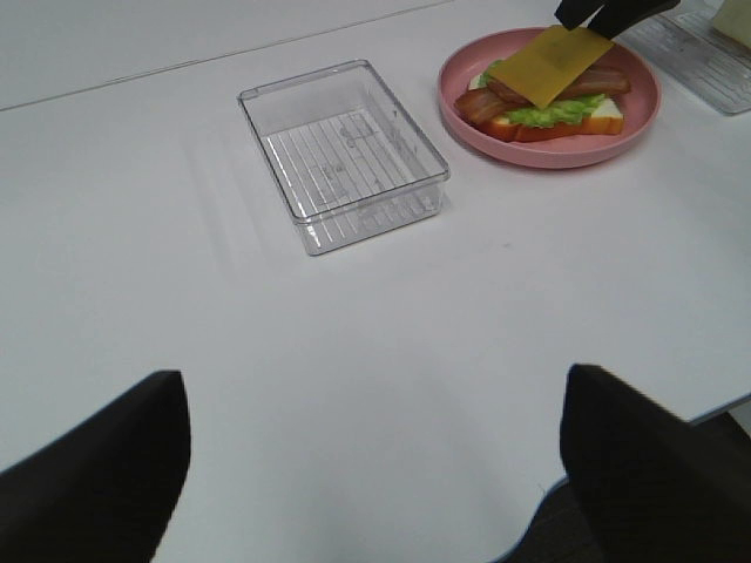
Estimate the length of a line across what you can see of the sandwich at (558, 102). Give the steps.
Actual span ~ 14.7 cm
Edges: (457, 99), (616, 105)
Span in the image = sqrt((616 - 457)**2 + (105 - 99)**2) = 159 px
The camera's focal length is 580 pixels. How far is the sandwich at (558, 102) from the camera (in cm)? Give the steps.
Distance from the camera = focal length * actual span / span in the image = 580 * 14.7 / 159 = 53.6 cm
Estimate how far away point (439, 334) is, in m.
0.418
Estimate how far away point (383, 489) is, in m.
0.349
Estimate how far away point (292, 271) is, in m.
0.464
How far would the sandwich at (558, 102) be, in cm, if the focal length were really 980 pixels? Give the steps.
Distance from the camera = focal length * actual span / span in the image = 980 * 14.7 / 159 = 90.6 cm
